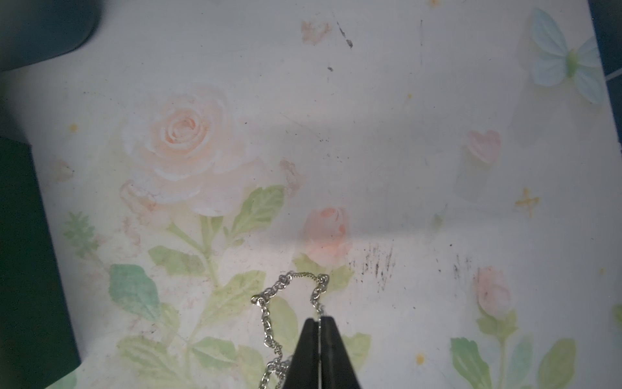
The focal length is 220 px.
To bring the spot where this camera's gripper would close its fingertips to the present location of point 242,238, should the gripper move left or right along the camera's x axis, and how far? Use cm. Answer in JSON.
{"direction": "left", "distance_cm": 6.1}

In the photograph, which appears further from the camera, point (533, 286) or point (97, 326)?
point (533, 286)

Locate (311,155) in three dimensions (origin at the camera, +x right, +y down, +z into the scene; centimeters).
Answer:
(-0.2, -3.9, 19.8)

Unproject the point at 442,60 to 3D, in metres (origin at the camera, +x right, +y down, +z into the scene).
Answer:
(0.130, -0.134, 0.221)

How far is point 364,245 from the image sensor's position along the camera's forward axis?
19.3cm

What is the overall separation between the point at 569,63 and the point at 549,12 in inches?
2.26

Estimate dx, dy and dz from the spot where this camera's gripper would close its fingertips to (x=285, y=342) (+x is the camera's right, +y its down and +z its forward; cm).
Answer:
(-2.4, 5.7, 8.4)

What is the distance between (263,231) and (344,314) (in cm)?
9.6

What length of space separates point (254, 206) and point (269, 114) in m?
0.08

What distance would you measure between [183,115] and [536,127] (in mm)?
343

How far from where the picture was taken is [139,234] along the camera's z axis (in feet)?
0.58

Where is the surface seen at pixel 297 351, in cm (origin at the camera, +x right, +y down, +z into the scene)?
(-0.6, 4.7, 7.3)

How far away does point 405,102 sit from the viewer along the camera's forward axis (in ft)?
0.70

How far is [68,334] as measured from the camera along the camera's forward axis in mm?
163

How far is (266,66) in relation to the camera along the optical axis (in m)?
0.20

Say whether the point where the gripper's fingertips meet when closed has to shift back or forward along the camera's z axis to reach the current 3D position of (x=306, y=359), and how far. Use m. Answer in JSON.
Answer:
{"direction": "back", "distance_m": 0.026}

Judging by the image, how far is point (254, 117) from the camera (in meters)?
0.20

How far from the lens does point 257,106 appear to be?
0.650ft

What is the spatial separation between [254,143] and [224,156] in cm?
2.8

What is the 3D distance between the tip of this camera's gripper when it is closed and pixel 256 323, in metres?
0.10

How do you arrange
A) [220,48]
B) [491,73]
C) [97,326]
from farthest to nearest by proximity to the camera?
[491,73], [220,48], [97,326]

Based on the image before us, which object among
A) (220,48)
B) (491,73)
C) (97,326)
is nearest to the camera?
(97,326)

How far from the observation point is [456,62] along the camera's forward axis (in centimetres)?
22.3

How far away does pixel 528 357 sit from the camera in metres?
0.20

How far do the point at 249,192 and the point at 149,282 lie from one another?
0.10m

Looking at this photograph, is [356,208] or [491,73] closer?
[356,208]

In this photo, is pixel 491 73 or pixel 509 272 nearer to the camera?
pixel 509 272
